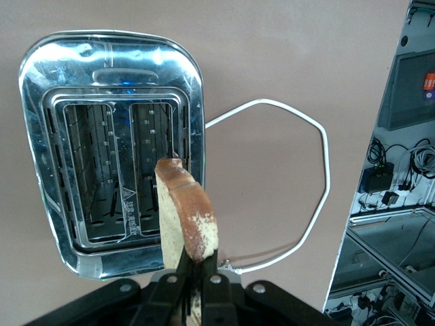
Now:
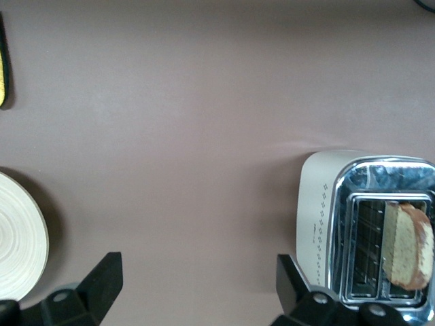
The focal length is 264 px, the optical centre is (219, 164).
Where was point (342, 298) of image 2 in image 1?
[75, 244]
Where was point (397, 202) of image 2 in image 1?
[129, 104]
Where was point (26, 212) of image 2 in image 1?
out of view
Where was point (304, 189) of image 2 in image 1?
hidden
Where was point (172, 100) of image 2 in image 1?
out of view
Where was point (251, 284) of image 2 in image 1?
[36, 230]
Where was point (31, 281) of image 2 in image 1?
out of view
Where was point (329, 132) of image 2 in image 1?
[106, 15]
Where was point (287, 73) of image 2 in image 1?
out of view
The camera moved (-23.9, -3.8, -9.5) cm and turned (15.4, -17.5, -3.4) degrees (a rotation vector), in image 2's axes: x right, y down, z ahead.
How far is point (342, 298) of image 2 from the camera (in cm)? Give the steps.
Same point in image 1: (75, 244)
Lens distortion: small
Corrected for the turn = (75, 244) rotated by (-15.4, 17.5, 3.4) degrees = (151, 309)
Shift in x = 151 - 342 = -191 px
Pixels from centre = 151 - 219 = -68 px
Depth = (focal length · move right - pixels from centre · move ahead) / shift = (264 · (-23.9) - (-68) · (-9.5)) / (-191) = (-6309.6 - 646) / (-191) = -6955.6 / (-191) = 36.4 cm
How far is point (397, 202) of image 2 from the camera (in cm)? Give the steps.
Same point in image 1: (129, 104)
Lens distortion: small
Corrected for the turn = (129, 104) rotated by (-15.4, 17.5, 3.4) degrees = (216, 175)
Shift in x = 216 - 397 = -181 px
Pixels from centre = 216 - 219 = -3 px
Depth = (focal length · move right - pixels from centre · move ahead) / shift = (264 · (-23.9) - (-3) · (-9.5)) / (-181) = (-6309.6 - 28.5) / (-181) = -6338.1 / (-181) = 35.0 cm
